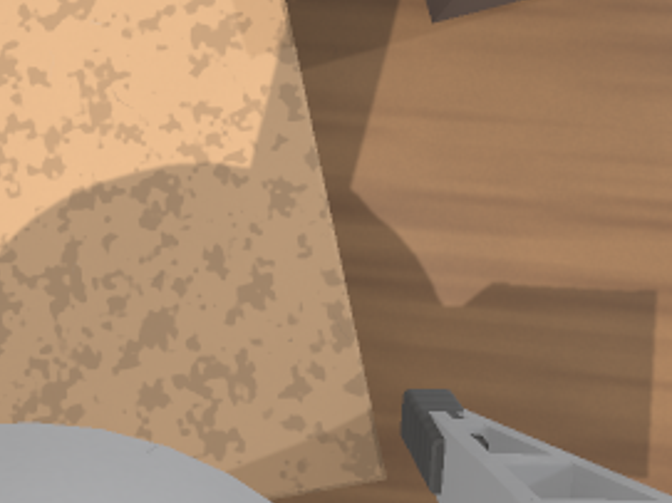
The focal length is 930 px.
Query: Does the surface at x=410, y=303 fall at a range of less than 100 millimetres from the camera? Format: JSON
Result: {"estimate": false}
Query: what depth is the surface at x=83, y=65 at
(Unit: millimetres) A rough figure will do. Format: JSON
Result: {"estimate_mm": 151}
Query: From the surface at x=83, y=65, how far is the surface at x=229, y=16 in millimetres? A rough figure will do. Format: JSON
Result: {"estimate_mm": 26}
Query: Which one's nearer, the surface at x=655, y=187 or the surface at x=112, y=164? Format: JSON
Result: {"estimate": "surface at x=112, y=164"}
